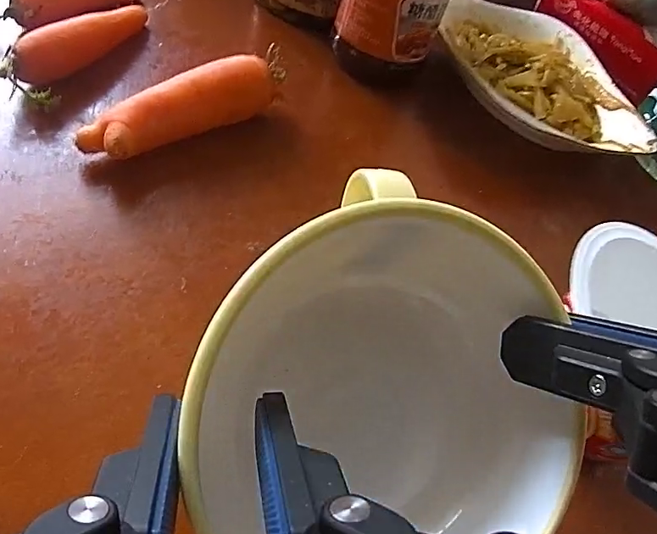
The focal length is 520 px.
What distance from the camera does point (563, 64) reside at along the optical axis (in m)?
0.36

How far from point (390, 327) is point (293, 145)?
0.449 feet

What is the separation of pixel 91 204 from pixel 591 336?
0.20 meters

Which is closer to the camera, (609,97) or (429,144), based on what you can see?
(429,144)

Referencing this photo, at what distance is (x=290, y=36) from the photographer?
318 mm

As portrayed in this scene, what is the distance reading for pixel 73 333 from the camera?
0.574 ft

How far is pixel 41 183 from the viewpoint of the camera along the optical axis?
0.679ft

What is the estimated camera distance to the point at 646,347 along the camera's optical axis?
0.11 metres

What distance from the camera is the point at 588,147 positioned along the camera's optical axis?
286 millimetres

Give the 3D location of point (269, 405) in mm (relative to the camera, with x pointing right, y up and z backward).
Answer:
(-12, -30, -110)

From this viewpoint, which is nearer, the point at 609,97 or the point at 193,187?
the point at 193,187

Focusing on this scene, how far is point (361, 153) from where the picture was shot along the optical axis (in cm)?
26.7

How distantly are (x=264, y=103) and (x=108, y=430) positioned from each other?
0.17m

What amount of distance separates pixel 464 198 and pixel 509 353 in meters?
0.14

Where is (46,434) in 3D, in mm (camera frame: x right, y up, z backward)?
(-94, -58, -152)

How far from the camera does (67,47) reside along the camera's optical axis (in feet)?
0.75

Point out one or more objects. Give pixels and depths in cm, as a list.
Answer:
- yellow-rimmed bowl (386, 403): 15.3 cm

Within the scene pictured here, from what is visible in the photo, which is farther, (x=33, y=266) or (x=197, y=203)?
(x=197, y=203)
